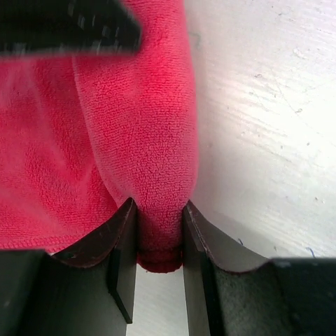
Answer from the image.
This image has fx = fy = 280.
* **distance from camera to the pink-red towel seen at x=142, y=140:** 13cm
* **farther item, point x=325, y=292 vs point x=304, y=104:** point x=304, y=104
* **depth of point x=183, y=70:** 13cm
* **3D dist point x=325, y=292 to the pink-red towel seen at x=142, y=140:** 10cm
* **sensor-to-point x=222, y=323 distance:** 6cm
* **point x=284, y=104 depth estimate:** 15cm
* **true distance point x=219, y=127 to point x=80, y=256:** 12cm
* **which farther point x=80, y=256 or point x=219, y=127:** point x=219, y=127
